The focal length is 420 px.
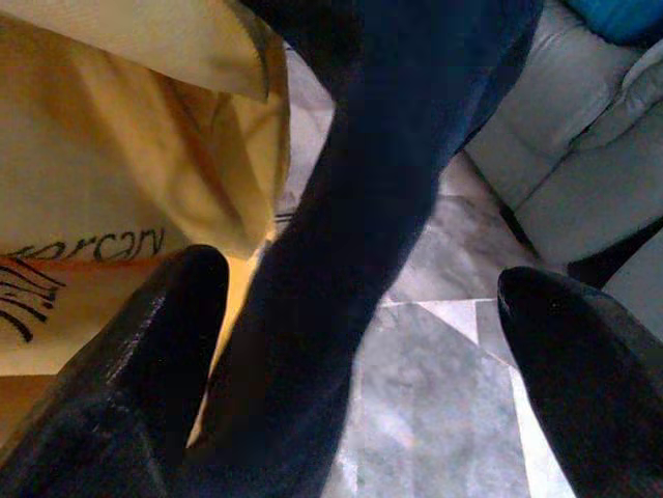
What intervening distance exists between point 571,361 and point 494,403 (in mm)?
819

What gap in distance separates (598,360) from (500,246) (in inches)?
40.03

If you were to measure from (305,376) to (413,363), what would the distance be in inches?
30.86

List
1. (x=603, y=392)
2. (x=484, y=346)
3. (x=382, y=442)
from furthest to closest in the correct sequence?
(x=484, y=346)
(x=382, y=442)
(x=603, y=392)

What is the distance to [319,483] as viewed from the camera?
0.280 ft

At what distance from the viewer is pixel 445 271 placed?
945 millimetres

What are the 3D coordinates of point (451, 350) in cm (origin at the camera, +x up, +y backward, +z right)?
(-20.2, -84.4, 22.9)

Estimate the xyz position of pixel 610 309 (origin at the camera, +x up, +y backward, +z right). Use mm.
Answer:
(-10, -72, 47)

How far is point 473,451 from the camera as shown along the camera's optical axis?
2.438 feet

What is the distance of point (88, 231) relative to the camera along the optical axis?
119 mm

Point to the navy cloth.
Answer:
(382, 206)

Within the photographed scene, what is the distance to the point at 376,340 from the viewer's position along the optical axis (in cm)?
82.2

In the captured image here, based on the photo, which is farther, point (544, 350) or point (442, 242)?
point (442, 242)

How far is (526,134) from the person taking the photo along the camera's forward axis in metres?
0.89

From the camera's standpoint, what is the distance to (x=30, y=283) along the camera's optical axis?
0.350 ft

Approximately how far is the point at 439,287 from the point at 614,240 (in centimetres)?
34.8

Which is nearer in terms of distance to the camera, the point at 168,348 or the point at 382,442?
the point at 168,348

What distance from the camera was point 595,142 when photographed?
80.4 cm
